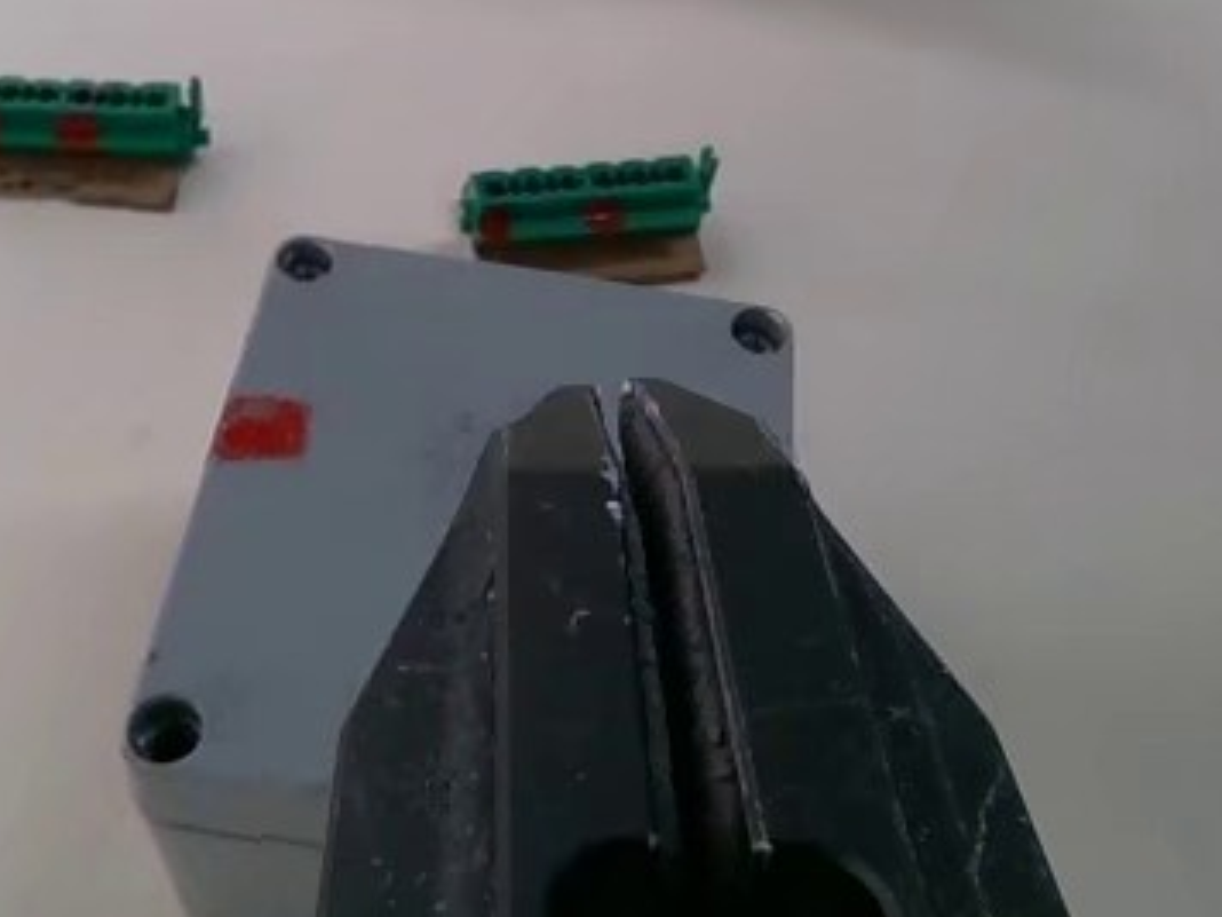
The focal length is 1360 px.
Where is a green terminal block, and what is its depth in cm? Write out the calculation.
Pixel: (653, 194)
Opposite edges: (460, 215), (709, 189)
Apparent span = sqrt((709 - 460)**2 + (215 - 189)**2) = 250 px
Actual span ~ 4.2 cm
Distance = focal length * actual span / apparent span = 1360 * 4.2 / 250 = 22.8 cm
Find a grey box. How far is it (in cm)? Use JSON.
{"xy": [386, 365], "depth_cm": 16.1}
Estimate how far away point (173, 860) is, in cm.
14.0
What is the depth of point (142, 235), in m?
0.234
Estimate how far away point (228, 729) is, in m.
0.130
